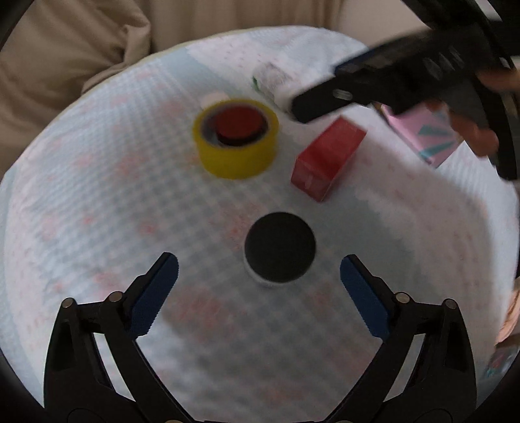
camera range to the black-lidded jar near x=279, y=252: 13.9 centimeters
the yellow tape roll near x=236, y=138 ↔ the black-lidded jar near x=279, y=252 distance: 12.3 centimeters
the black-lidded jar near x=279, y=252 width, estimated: 5.3 centimeters
